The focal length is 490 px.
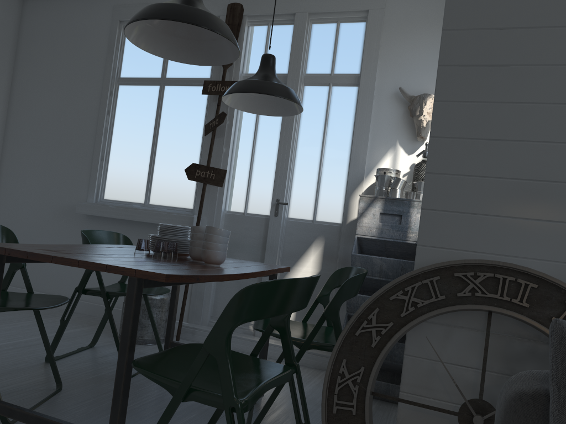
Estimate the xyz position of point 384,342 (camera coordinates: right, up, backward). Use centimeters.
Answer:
(39, -47, -190)

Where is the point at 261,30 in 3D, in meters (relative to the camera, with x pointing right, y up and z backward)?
(-0.22, 1.95, -4.99)

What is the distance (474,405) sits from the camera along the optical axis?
1.75m

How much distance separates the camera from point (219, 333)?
1.62 m

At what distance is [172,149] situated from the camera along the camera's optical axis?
5255 mm

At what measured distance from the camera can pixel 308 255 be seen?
15.2 ft

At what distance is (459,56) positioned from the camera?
198 cm

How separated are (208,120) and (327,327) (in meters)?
2.73

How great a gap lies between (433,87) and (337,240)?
1598 millimetres

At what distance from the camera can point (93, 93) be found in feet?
18.4

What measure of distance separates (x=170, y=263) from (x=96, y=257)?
14.7 inches

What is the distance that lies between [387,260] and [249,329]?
1765mm

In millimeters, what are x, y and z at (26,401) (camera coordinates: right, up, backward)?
(-1478, -1041, -2827)

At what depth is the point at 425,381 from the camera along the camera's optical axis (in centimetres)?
194

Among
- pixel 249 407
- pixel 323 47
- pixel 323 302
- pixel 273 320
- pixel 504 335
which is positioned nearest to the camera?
pixel 249 407

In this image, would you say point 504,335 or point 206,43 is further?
point 206,43

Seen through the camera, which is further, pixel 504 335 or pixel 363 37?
pixel 363 37

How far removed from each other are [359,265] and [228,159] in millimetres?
1922

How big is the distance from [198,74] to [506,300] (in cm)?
426

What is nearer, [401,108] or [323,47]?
[401,108]

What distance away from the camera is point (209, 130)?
16.0 feet

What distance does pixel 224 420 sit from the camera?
290 cm

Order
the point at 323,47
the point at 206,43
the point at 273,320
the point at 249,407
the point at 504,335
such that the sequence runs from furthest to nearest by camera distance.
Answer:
1. the point at 323,47
2. the point at 206,43
3. the point at 273,320
4. the point at 504,335
5. the point at 249,407
